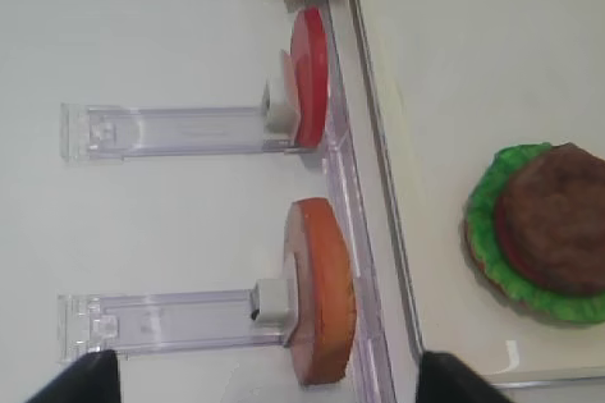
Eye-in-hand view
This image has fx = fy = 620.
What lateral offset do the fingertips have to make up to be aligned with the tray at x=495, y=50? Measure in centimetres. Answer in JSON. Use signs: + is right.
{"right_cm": 17.0}
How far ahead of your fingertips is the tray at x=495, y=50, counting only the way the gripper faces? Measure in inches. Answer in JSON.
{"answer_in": 14.5}
